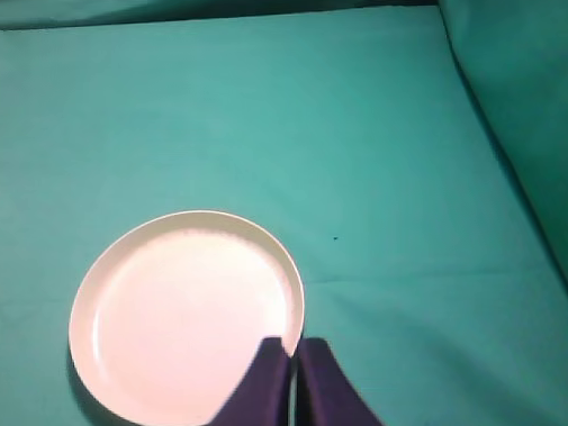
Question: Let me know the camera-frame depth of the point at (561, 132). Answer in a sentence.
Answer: The distance from the camera to the point at (561, 132) is 43.5 cm.

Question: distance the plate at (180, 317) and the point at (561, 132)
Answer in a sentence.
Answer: The distance separating the plate at (180, 317) and the point at (561, 132) is roughly 34.4 cm.

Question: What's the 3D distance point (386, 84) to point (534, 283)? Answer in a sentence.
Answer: From point (386, 84) to point (534, 283) it is 25.4 cm.

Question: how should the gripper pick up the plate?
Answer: pinch it gently by the rim and keep it level as you lift.

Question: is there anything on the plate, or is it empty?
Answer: it's empty

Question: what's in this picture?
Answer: a pale pinkish plate sits on a green cloth-like surface, with the dark tips of a gripper at the bottom edge.

